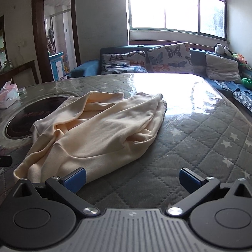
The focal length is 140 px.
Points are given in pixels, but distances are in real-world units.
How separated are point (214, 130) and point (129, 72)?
158.0cm

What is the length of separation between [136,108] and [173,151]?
0.13 metres

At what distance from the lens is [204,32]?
2.14 meters

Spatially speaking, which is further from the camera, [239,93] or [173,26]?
[173,26]

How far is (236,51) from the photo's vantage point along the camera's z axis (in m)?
1.88

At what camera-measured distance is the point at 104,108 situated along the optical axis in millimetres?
326

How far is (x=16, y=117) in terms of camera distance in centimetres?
38.6

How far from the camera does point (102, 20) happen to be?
1697 mm

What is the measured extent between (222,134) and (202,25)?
10.063 feet

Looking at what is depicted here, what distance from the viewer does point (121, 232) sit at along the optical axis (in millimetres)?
43

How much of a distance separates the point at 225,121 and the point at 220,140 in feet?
0.28

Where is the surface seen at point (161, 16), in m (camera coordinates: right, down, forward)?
(0.638, -2.150, 2.120)

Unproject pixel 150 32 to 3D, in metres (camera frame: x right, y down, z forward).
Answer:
(0.439, -1.767, 2.244)

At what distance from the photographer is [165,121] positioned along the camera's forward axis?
29.3 centimetres

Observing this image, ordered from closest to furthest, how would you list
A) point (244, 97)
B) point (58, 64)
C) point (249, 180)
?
point (249, 180)
point (244, 97)
point (58, 64)

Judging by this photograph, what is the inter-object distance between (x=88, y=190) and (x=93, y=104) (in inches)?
8.28

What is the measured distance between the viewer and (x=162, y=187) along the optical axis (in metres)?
0.17

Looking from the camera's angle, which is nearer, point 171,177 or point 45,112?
point 171,177

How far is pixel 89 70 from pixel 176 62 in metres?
1.15

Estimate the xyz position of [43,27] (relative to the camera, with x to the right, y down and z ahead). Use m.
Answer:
(-1.509, -1.796, 1.821)

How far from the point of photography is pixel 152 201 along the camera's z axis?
15.3 cm

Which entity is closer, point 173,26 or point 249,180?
point 249,180

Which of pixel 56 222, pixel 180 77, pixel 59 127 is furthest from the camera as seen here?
pixel 180 77
